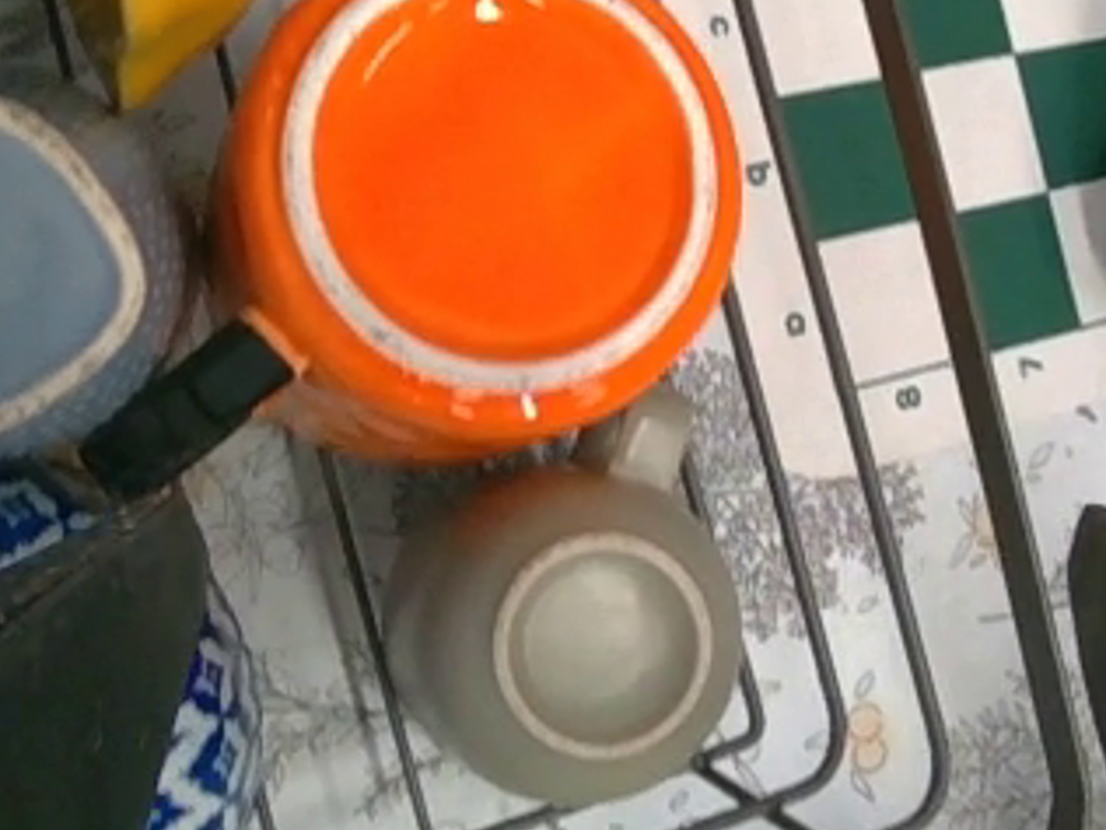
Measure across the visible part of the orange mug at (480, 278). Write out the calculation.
Real size ≈ 7.7 cm
Endpoints: (222, 163), (673, 364)
Size in pixels = sqrt((673 - 222)^2 + (364 - 163)^2) = 494 px
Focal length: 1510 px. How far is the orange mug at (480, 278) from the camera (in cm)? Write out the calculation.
Depth = focal length * real size / size in pixels = 1510 * 7.7 / 494 = 23.5 cm
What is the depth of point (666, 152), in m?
0.244
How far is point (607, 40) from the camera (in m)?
0.242
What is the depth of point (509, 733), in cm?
26.3
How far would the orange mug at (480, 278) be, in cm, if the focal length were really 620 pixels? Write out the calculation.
Depth = focal length * real size / size in pixels = 620 * 7.7 / 494 = 9.7 cm
